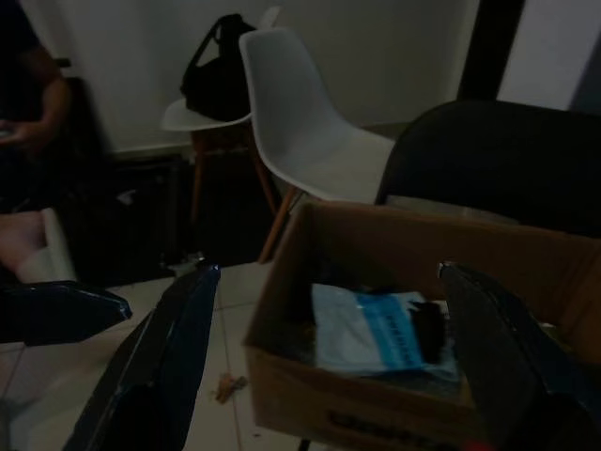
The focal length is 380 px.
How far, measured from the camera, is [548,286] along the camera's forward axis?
55.6cm

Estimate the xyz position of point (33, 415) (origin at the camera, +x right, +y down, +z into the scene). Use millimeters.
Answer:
(-623, 461, 892)

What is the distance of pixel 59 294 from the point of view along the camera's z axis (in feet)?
0.484

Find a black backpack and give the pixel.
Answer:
[222,79]

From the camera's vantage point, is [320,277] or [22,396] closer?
[320,277]

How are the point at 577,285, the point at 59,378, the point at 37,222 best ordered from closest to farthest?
1. the point at 577,285
2. the point at 37,222
3. the point at 59,378

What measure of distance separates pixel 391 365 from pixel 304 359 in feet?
0.355

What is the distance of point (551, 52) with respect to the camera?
0.567 m

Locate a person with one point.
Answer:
(23, 114)

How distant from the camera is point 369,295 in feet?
1.826

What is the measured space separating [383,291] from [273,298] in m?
0.192

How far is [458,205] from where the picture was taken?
607 millimetres

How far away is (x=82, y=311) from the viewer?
15.4 cm

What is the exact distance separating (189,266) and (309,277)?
0.706m

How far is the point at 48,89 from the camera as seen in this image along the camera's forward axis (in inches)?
42.62

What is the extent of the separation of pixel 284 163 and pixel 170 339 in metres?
1.032

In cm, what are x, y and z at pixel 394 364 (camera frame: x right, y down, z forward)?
(10.7, 16.6, 43.4)

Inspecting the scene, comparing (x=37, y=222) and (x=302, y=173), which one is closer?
(x=37, y=222)

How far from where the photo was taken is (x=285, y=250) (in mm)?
515
